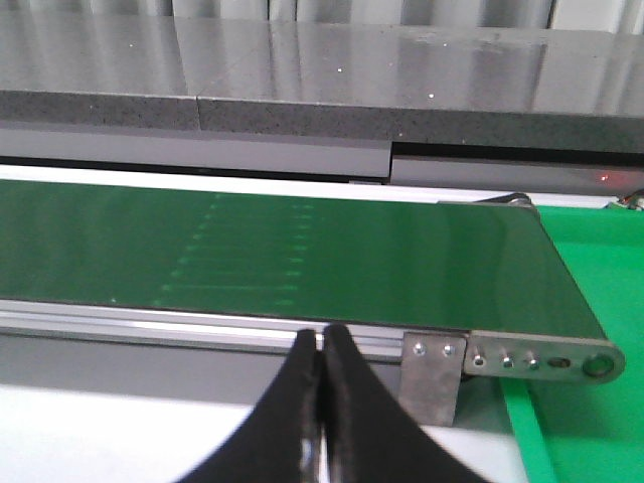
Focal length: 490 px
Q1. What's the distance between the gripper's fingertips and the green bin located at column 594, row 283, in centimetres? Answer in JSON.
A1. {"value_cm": 38.1}

